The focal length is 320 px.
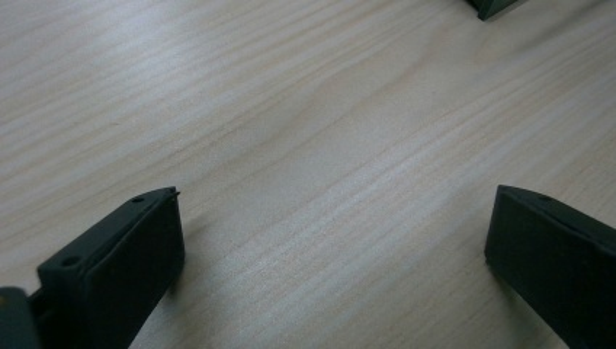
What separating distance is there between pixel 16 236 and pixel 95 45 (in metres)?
0.088

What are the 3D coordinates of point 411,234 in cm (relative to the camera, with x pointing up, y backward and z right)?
(-1.9, -10.2, 3.3)

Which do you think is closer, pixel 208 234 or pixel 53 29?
pixel 208 234

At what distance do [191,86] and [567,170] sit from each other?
14.7 centimetres

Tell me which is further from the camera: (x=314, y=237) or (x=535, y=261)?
(x=314, y=237)

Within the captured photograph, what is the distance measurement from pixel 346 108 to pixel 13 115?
5.15 inches

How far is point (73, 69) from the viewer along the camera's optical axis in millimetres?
135

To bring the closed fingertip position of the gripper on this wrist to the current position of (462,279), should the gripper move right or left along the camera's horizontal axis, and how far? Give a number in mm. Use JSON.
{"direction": "right", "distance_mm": 37}

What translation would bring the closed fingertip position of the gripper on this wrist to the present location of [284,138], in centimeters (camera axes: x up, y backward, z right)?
(2.1, -0.5, -1.9)

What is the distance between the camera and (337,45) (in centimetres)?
14.1

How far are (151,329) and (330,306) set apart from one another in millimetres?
51

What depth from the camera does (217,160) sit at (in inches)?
4.49

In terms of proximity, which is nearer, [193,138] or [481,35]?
[193,138]

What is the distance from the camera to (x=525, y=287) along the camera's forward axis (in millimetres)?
71

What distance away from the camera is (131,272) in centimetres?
6.5

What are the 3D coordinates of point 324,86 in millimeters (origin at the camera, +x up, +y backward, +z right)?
(36, -130, 7)

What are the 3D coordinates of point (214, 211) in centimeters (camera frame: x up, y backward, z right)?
(-1.2, -10.5, -3.1)

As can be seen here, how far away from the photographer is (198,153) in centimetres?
11.6

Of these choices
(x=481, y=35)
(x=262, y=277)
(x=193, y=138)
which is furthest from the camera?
(x=481, y=35)

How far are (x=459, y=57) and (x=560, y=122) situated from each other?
0.155 ft

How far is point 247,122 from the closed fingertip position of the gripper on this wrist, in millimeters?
44

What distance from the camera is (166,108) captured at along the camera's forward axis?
0.410 ft

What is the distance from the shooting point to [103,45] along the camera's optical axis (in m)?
0.141

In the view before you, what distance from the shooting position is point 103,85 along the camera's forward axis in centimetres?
13.0

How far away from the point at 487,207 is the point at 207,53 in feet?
0.420

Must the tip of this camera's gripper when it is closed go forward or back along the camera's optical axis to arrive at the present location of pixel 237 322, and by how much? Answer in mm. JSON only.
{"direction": "back", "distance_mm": 23}

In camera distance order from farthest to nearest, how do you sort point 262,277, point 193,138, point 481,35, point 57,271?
point 481,35
point 193,138
point 262,277
point 57,271
